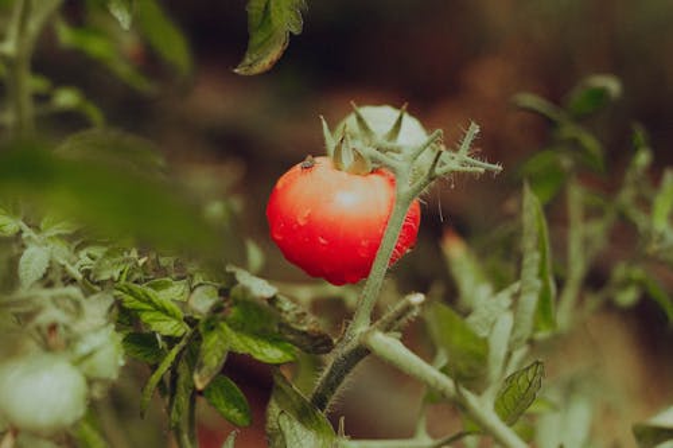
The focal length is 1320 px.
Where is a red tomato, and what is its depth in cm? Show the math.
Pixel: (335, 219)
Opposite edges: (267, 207), (416, 233)
Size in the image = sqrt((416 - 267)^2 + (233 - 207)^2) = 151 px
True size ≈ 6.1 cm
Depth = focal length * true size / size in the image = 1320 * 6.1 / 151 = 53.3 cm
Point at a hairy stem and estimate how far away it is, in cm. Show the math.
Pixel: (380, 263)
Opposite edges: (351, 338), (405, 182)
Size in the image = sqrt((405 - 351)^2 + (338 - 182)^2) = 165 px
True size ≈ 6.2 cm
Depth = focal length * true size / size in the image = 1320 * 6.2 / 165 = 49.6 cm
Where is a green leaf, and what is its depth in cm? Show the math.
Pixel: (535, 275)
Opposite edges: (521, 345), (526, 183)
Size in the image = sqrt((526 - 521)^2 + (345 - 183)^2) = 162 px
True size ≈ 6.6 cm
Depth = focal length * true size / size in the image = 1320 * 6.6 / 162 = 53.8 cm
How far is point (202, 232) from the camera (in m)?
0.359
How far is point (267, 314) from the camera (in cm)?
46.8
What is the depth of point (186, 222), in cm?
35.5
